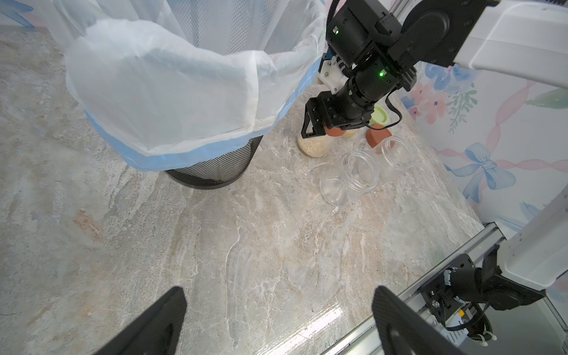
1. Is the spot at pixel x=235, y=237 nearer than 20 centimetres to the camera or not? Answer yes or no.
no
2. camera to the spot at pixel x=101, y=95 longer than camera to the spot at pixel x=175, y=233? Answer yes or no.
no
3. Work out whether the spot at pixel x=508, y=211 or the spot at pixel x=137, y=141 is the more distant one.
the spot at pixel x=508, y=211
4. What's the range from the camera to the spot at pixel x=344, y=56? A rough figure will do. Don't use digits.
twenty-nine centimetres
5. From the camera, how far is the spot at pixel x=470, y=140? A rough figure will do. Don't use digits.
sixty-two centimetres
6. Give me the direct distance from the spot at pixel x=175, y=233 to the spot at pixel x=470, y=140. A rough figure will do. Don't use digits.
eighty-five centimetres
